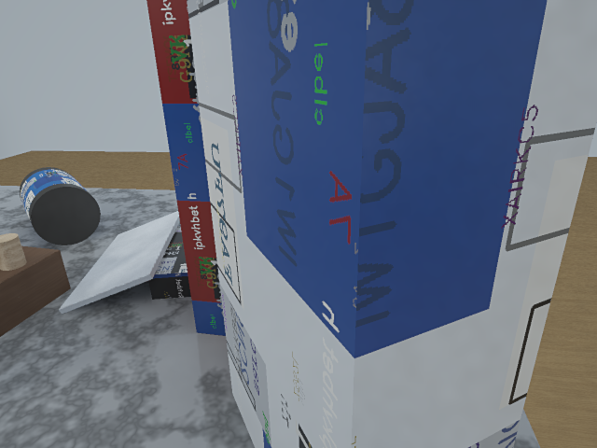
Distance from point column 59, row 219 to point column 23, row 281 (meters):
0.125 m
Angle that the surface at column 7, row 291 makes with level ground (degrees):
90°
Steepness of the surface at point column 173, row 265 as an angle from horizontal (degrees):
0°
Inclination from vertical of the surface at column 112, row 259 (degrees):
71°
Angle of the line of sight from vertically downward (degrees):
67°
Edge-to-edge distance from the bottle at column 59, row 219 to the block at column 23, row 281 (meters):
0.060 m
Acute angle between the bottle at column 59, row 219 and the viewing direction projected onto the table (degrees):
38°
